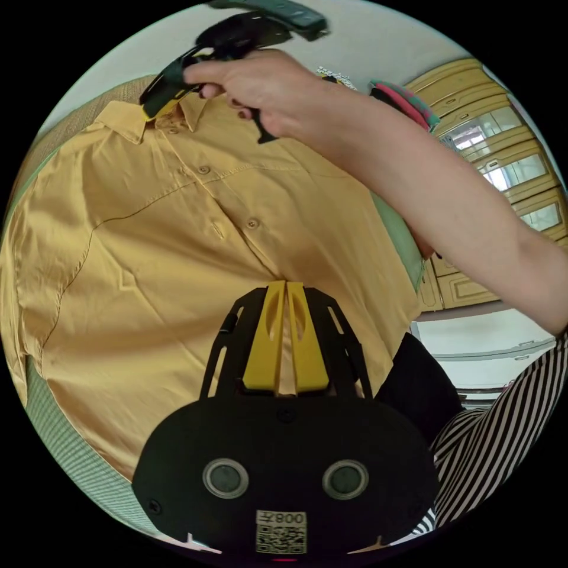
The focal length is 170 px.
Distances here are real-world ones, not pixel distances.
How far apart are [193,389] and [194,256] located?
0.123 meters

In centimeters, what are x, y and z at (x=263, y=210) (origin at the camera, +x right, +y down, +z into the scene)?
(-2.8, -9.5, 18.4)

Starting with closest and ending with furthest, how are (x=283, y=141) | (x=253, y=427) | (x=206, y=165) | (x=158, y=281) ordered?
1. (x=253, y=427)
2. (x=158, y=281)
3. (x=206, y=165)
4. (x=283, y=141)

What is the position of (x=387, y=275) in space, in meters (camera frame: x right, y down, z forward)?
(0.191, -0.028, 0.283)

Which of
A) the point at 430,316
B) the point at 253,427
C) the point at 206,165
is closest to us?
the point at 253,427

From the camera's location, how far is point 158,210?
126 millimetres

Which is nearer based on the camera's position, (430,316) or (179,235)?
(179,235)

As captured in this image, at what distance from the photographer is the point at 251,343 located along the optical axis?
0.258 ft

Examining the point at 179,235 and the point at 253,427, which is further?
the point at 179,235

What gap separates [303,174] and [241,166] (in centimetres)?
10.3

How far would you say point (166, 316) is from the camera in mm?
120

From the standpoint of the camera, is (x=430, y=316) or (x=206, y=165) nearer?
(x=206, y=165)

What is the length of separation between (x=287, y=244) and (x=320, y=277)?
57 mm

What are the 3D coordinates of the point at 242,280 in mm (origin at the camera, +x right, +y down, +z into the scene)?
(-44, -10, 160)

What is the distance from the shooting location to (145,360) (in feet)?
0.345

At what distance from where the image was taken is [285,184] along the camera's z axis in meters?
0.208

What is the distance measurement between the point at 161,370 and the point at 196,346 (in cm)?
4.0

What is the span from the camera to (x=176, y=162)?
13.8 centimetres

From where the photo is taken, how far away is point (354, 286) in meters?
0.230

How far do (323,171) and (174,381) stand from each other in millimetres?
373

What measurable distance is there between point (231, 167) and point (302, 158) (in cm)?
13.9

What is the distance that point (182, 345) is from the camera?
123 mm

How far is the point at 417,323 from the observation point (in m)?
1.391
